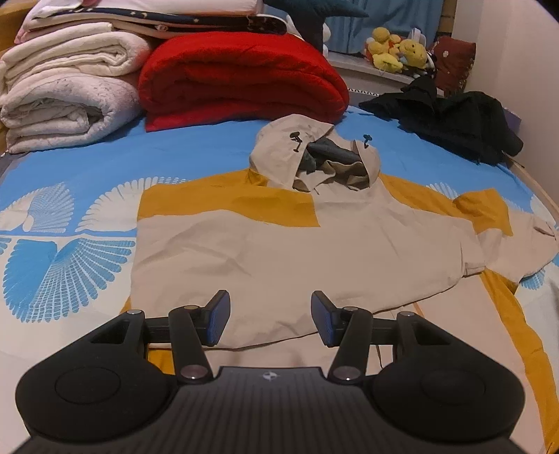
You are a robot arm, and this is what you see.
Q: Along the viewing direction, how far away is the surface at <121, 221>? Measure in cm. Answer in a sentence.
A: The surface at <121, 221> lies at roughly 36.6 cm from the camera.
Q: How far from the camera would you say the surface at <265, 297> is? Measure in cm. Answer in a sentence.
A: In this image, the depth of the surface at <265, 297> is roughly 28.7 cm.
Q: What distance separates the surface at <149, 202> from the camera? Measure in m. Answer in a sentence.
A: In this image, the depth of the surface at <149, 202> is roughly 0.360 m.
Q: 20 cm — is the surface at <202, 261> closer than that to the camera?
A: No.
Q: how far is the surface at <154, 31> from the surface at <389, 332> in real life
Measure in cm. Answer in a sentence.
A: As the crow flies, the surface at <389, 332> to the surface at <154, 31> is 82.0 cm.
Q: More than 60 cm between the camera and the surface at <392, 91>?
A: Yes.
